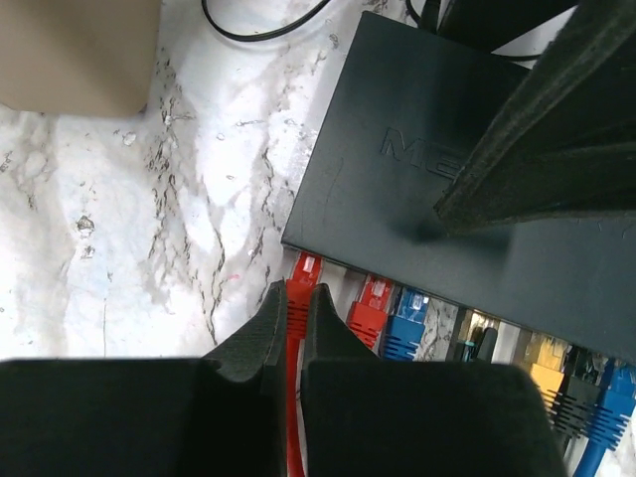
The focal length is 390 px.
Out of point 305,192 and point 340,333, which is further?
point 305,192

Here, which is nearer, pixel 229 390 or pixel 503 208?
pixel 229 390

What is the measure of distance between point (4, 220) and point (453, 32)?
20.4 cm

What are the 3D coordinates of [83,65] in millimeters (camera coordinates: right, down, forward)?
(-74, -55, 119)

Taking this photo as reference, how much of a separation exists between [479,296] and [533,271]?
0.073 ft

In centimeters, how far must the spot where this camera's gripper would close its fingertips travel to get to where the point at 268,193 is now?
4.8

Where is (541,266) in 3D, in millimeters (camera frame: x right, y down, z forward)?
(81, 9, 143)

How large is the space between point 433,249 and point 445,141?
0.04 m

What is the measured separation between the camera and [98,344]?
0.16 m

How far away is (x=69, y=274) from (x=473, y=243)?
6.42 inches

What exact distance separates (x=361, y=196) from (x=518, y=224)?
0.06 metres

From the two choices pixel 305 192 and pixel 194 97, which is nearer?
pixel 305 192

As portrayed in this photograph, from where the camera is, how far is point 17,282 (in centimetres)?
16.0

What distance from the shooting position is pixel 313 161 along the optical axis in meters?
0.14

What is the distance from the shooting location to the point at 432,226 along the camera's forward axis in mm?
142

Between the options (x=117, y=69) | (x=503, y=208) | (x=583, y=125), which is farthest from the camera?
(x=117, y=69)

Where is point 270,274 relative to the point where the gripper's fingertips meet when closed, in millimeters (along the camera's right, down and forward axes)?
(-15, -5, 17)

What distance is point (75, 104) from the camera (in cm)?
14.8

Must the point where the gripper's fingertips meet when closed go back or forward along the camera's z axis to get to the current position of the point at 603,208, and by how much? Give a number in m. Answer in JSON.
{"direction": "back", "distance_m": 0.049}

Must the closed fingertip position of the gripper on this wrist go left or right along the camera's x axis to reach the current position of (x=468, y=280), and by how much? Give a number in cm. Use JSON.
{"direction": "right", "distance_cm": 6.0}

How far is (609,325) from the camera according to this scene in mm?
142

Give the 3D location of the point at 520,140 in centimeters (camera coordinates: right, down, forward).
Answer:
(4.7, -2.4, 9.1)

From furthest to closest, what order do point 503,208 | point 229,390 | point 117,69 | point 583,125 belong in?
point 117,69 > point 503,208 > point 583,125 > point 229,390

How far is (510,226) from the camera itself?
0.14 metres

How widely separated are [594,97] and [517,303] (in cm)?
8.3

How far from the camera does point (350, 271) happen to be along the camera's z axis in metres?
0.17

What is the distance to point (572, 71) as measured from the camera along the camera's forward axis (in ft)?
0.24
